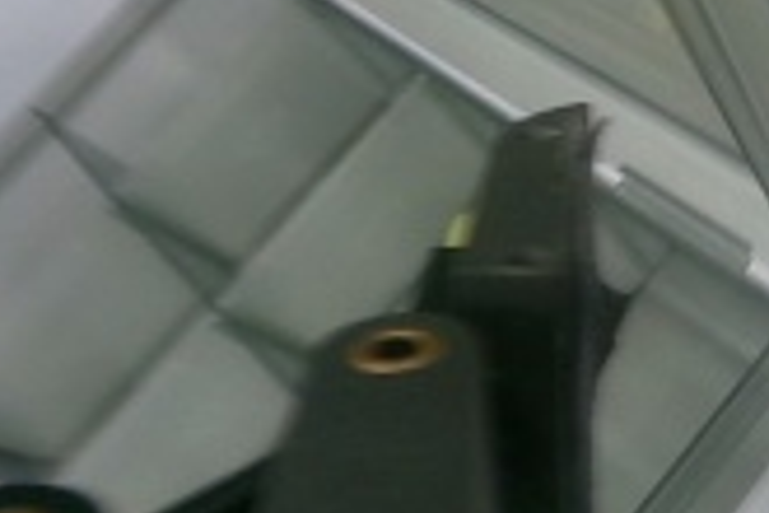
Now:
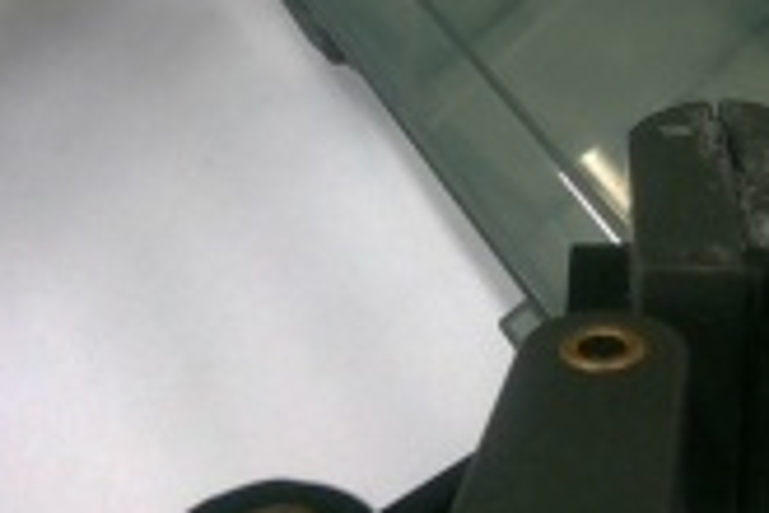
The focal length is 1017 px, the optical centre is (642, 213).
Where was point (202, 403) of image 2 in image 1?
out of view
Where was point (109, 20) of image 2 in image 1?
out of view
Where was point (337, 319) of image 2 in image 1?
out of view
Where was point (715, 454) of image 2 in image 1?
on the gripper
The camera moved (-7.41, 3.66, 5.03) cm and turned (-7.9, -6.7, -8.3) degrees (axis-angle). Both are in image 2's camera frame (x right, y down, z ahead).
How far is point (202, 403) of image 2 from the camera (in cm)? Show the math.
In image 1: out of view, so can't triangulate
Depth ≈ 21.1 cm
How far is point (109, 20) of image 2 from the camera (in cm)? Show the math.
In image 1: out of view, so can't triangulate
Depth ≈ 27.3 cm
